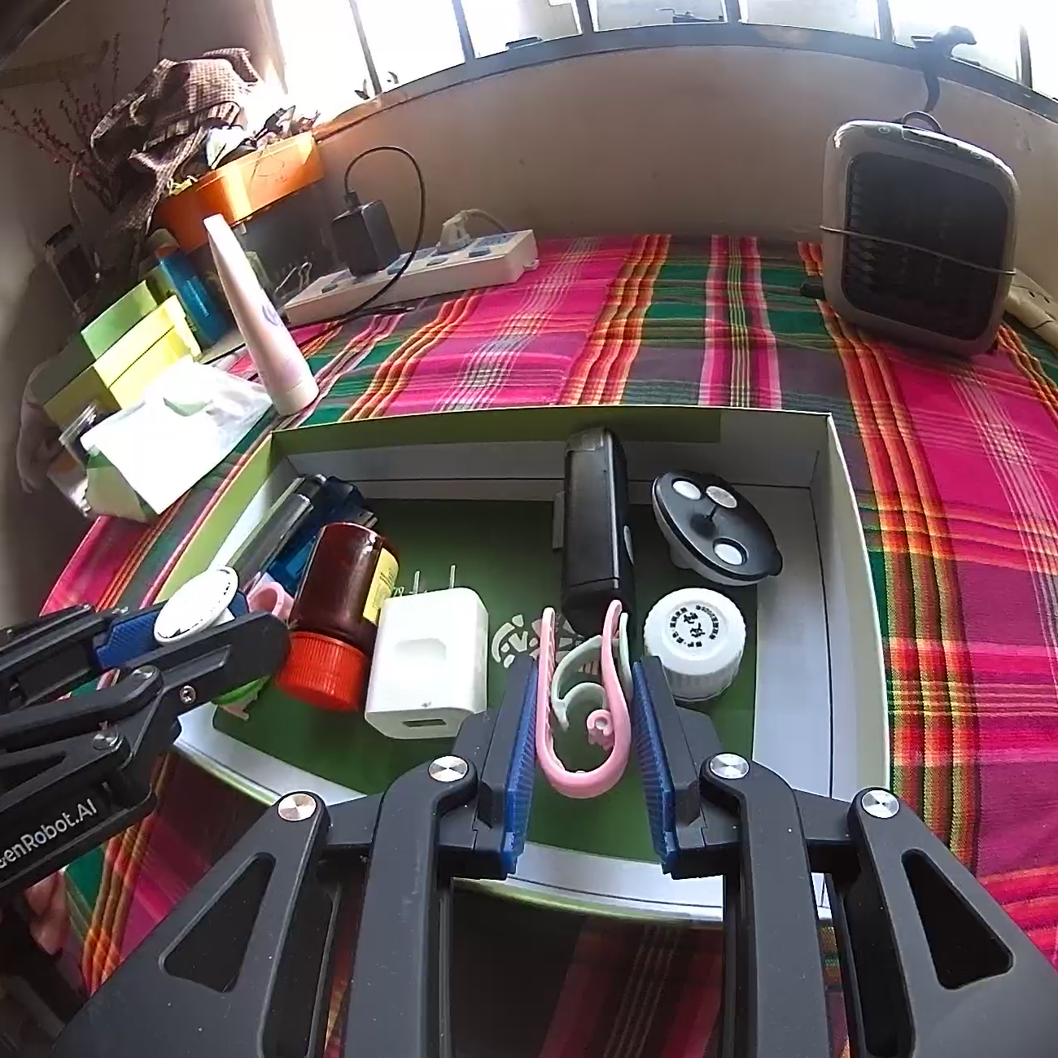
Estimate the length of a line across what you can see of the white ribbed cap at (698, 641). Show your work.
Physical size ≈ 3.0 cm
Opposite edges: (668, 594), (728, 686)
Size in pixels = √((728 - 668)² + (686 - 594)²) = 110 px
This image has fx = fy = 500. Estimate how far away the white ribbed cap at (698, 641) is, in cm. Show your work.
Distance = focal length · physical size / size in pixels = 500 · 3.0 / 110 = 13.6 cm
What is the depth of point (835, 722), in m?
0.119
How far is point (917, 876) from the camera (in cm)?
5.0
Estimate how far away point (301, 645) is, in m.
0.130
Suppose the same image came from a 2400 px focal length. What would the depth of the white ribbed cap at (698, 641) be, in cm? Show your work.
Distance = focal length · physical size / size in pixels = 2400 · 3.0 / 110 = 65.5 cm
